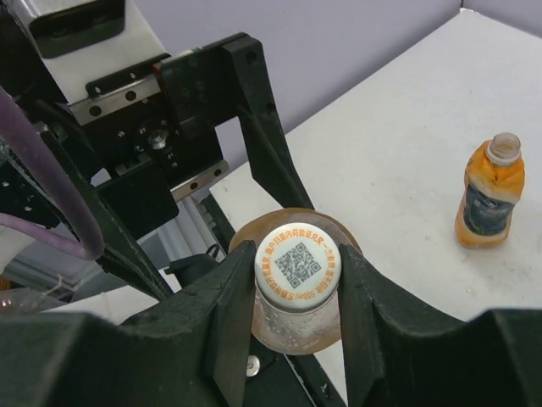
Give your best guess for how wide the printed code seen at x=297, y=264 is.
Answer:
about 11 mm
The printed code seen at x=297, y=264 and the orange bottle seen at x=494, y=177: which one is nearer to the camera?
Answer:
the printed code
